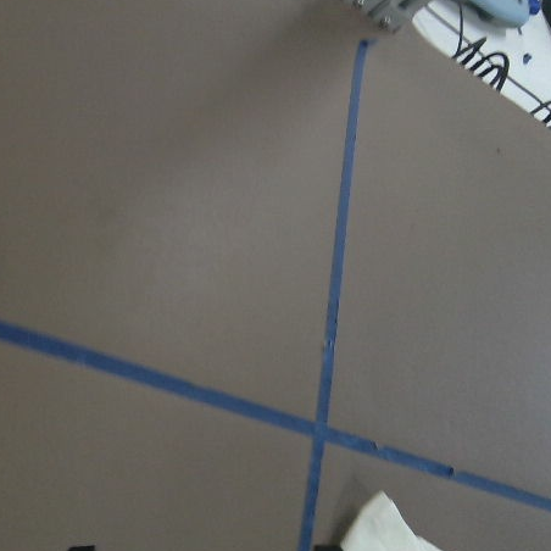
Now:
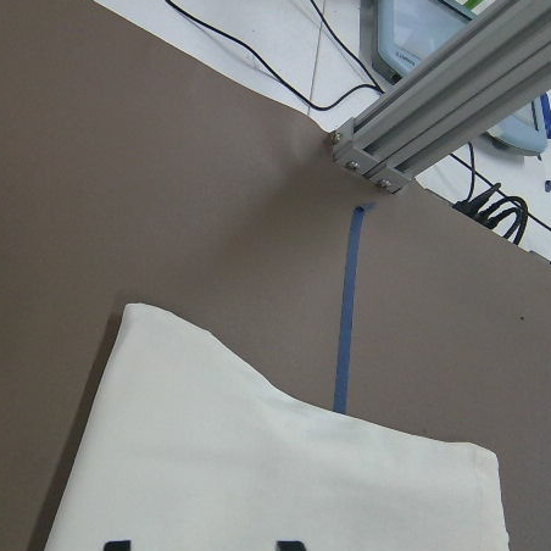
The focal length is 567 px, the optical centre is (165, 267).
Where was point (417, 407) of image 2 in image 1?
[408, 213]
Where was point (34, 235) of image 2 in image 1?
[88, 35]
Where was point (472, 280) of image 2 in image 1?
[457, 117]
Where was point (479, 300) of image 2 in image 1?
[463, 134]
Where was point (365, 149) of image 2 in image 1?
out of view
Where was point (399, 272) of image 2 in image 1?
[396, 102]
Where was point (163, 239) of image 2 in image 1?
[197, 51]
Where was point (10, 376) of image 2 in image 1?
[78, 148]
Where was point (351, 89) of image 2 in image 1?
out of view
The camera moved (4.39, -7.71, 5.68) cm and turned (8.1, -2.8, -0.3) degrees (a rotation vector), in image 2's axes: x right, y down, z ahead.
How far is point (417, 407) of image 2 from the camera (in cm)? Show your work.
In image 1: (408, 213)
Lens distortion: small
With the camera's turn undone = (408, 213) rotated by (-8.1, 2.8, 0.3) degrees = (441, 294)
Parallax in y = 294 - 407 = -113 px
Pixels from centre = 294 - 267 = 27 px
Depth = (focal length · move down - pixels from centre · move ahead) / parallax = (567 · (-7.71) - 27 · 5.68) / (-113) = (-4371.57 - 153.36) / (-113) = -4524.93 / (-113) = 40.0 cm
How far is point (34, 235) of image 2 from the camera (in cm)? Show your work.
In image 1: (88, 35)
Lens distortion: small
With the camera's turn undone = (88, 35) rotated by (-8.1, 2.8, 0.3) degrees = (120, 125)
Parallax in y = 125 - 235 = -110 px
Pixels from centre = 125 - 267 = -142 px
Depth = (focal length · move down - pixels from centre · move ahead) / parallax = (567 · (-7.71) - (-142) · 5.68) / (-110) = (-4371.57 - (-806.56)) / (-110) = -3565.01 / (-110) = 32.4 cm
